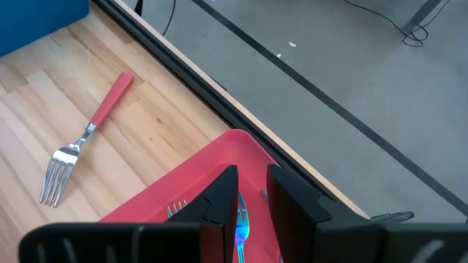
Going straight to the shiny blue fork at (243,227) from the red-handled fork at (62,163), does the wrist move toward the image's left or right side? Return JSON.
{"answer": "right"}
If this photo were rotated 180 degrees, which side of the red-handled fork at (62,163) would the shiny blue fork at (243,227) be on: left or right? Return JSON.
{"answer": "left"}
